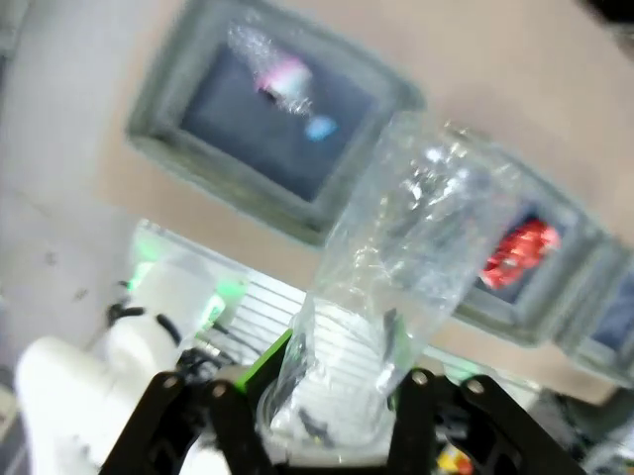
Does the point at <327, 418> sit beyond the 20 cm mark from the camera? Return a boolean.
False
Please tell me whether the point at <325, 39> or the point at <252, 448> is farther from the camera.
The point at <325, 39>
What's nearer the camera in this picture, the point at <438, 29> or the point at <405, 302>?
The point at <405, 302>
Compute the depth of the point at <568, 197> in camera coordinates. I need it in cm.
Approx. 37.8 cm
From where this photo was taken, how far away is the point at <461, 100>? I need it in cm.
Approx. 41.4 cm
